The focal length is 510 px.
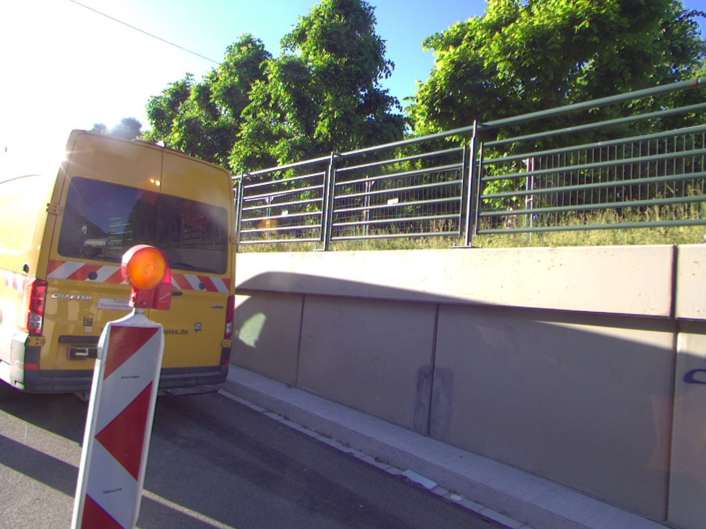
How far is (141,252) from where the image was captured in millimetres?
2413

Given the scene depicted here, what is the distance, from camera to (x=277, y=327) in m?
6.70

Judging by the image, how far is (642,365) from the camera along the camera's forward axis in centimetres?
375

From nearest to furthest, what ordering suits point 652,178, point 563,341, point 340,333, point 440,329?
1. point 652,178
2. point 563,341
3. point 440,329
4. point 340,333

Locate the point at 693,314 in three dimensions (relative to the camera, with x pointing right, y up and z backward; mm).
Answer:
(2297, -331, -3490)

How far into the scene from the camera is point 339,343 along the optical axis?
587 cm

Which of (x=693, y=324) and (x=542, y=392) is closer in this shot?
(x=693, y=324)

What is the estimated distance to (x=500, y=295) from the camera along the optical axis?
447 centimetres

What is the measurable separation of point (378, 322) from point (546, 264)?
1941mm

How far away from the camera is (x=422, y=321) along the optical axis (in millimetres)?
5109

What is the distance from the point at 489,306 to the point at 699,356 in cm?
155

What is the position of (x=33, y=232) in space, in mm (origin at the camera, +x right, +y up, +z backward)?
(-2626, 256, -4164)

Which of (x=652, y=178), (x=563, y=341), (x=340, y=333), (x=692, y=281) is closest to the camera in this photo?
(x=692, y=281)

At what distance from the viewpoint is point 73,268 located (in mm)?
4118

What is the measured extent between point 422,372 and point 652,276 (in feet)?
7.17

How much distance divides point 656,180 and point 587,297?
95 centimetres

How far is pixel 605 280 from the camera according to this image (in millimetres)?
3877

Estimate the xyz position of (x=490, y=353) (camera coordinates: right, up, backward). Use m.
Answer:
(1.22, -0.77, -4.56)

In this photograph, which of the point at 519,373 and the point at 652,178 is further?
the point at 519,373

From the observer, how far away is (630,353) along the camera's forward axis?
3816 millimetres

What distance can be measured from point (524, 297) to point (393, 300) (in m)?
1.43

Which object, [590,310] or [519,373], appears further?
[519,373]

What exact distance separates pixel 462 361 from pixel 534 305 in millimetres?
869
